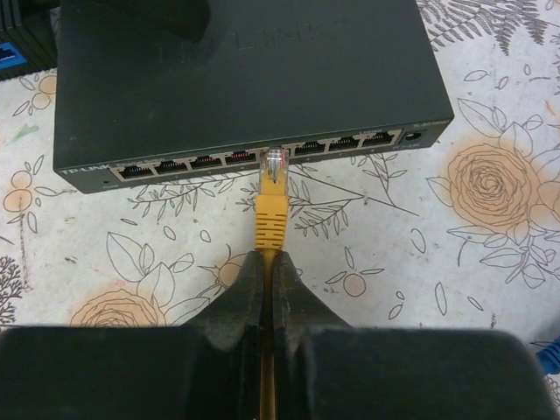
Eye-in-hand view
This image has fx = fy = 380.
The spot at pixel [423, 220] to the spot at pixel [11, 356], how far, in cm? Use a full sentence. The distance of the spot at pixel [423, 220] from the spot at pixel [11, 356] is about 15.6 centimetres.
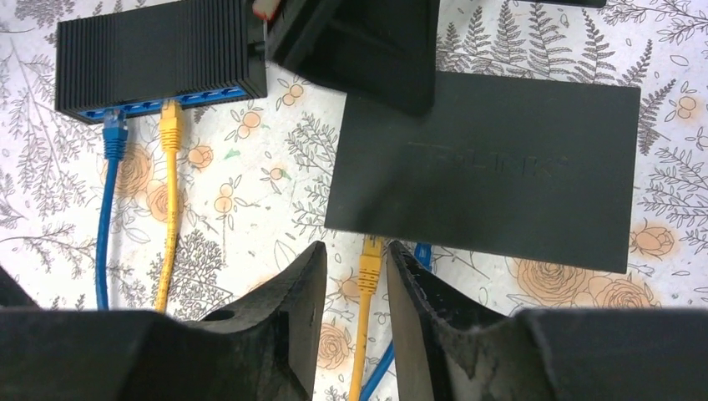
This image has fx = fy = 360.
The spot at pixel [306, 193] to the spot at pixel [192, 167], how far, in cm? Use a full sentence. The distance of the spot at pixel [306, 193] from the spot at pixel [192, 167] is about 8.5 centimetres.
